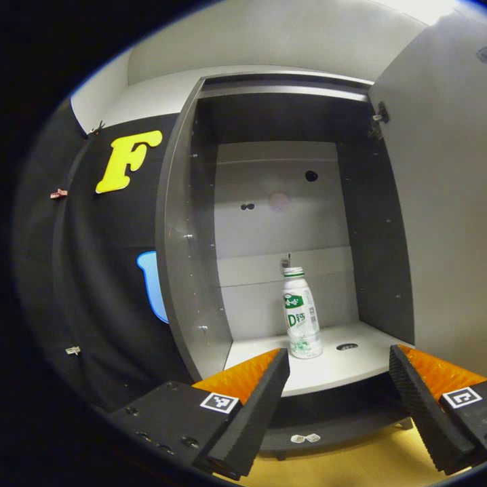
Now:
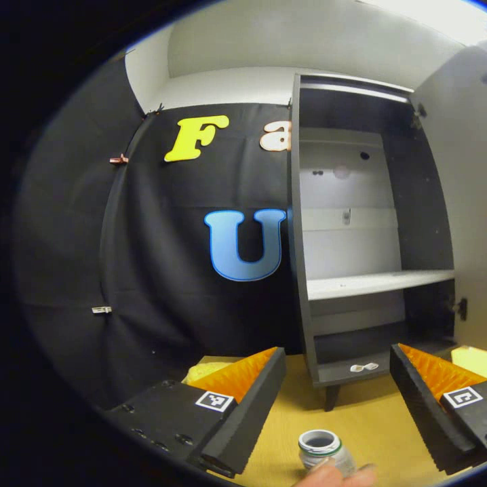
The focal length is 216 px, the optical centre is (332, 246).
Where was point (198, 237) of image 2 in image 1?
[134, 281]
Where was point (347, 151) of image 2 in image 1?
[288, 171]
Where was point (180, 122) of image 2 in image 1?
[114, 142]
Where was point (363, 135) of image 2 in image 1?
[312, 148]
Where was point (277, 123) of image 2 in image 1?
hidden
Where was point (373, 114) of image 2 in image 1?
[321, 118]
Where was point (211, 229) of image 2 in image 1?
[145, 273]
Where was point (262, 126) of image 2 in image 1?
hidden
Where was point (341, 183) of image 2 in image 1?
[279, 217]
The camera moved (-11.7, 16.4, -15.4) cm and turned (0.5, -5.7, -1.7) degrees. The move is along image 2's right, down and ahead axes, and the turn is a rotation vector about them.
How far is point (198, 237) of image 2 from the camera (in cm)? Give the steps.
Match in image 1: (134, 281)
Lens distortion: too large to triangulate
Depth ≈ 73.0 cm
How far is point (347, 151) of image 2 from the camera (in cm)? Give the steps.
Match in image 1: (288, 171)
Lens distortion: too large to triangulate
Depth ≈ 74.0 cm
